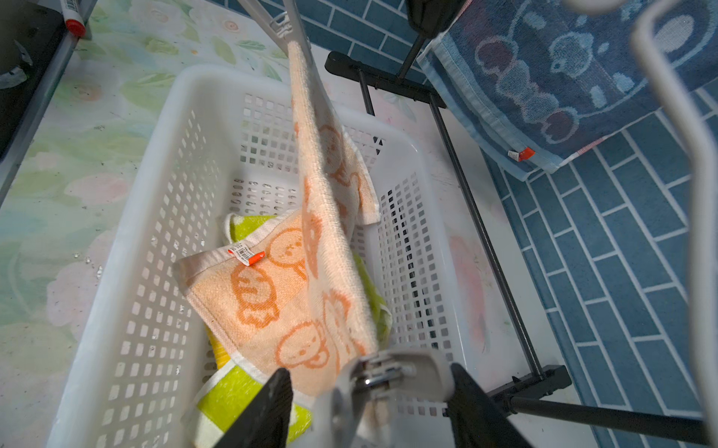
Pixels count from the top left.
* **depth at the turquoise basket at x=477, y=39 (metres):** No turquoise basket in this image.
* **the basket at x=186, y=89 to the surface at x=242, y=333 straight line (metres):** 0.20
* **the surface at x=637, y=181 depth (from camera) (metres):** 0.40
